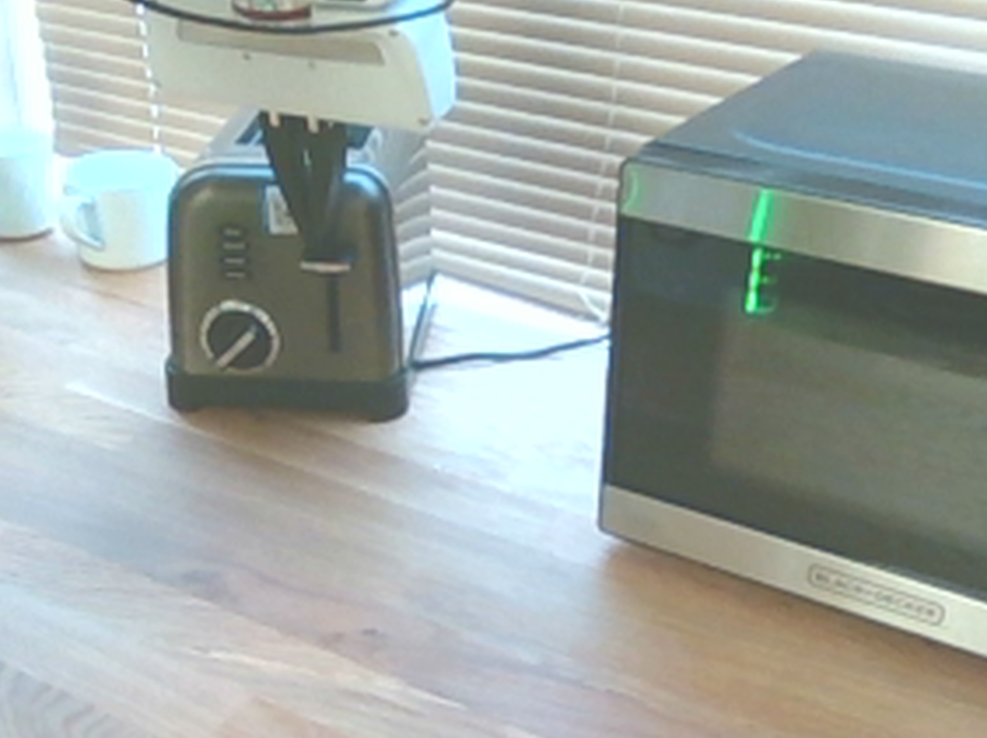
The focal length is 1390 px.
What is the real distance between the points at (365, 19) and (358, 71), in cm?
3.9
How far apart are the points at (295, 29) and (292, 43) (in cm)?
1.0
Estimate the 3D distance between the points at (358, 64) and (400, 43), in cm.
3.6
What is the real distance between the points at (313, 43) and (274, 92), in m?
0.044
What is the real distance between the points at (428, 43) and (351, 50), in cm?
5.1
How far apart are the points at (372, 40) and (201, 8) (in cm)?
11.3
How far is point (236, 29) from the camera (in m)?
0.818
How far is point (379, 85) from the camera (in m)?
0.796
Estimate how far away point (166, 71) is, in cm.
85.6
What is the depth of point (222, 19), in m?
0.818
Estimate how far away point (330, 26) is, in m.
0.786
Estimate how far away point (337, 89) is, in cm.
80.9
